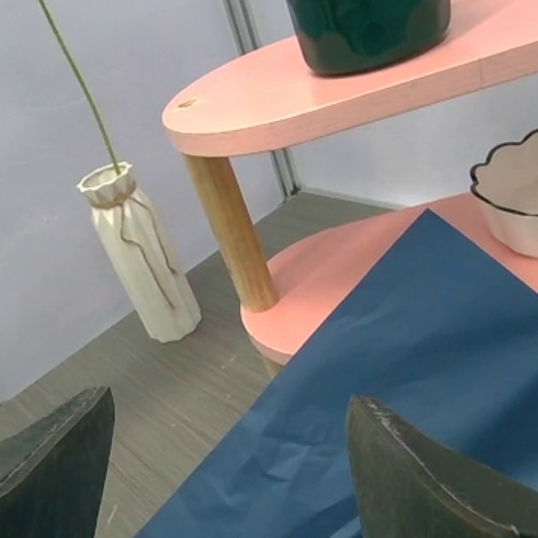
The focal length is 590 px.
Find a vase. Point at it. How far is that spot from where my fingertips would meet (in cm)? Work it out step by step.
Where the fingertips would meet: pixel (226, 406), depth ~ 14.9 cm
Vase: pixel (126, 221), depth ~ 71.5 cm
Forward = object depth - fingertip depth = 71.5 - 14.9 = 56.6 cm
Right of the fingertips ~ -13.2 cm
Down from the fingertips ~ -15.5 cm
Distance = sqrt(forward**2 + right**2 + down**2) = sqrt(56.6**2 + (-13.2)**2 + (-15.5)**2) = 60.2 cm
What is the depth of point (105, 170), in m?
0.744
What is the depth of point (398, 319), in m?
0.381
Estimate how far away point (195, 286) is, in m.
0.919
